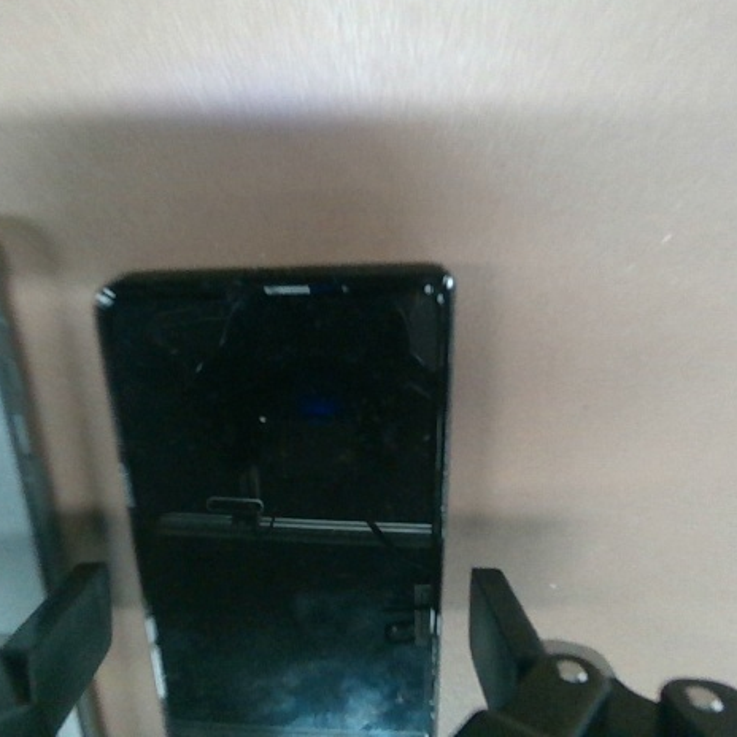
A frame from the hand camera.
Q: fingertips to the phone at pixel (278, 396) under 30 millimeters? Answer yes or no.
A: no
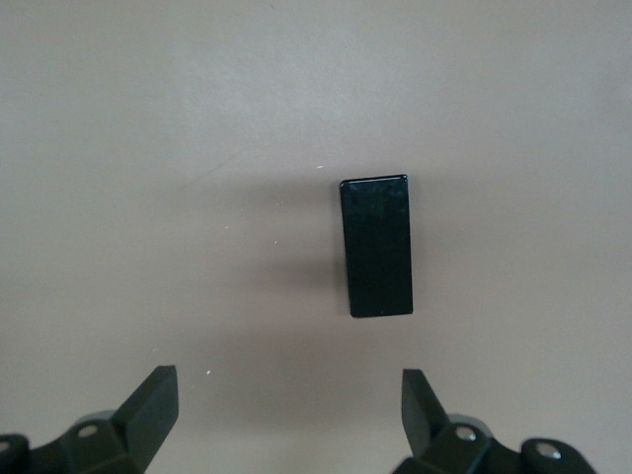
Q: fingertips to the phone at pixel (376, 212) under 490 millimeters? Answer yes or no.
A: yes
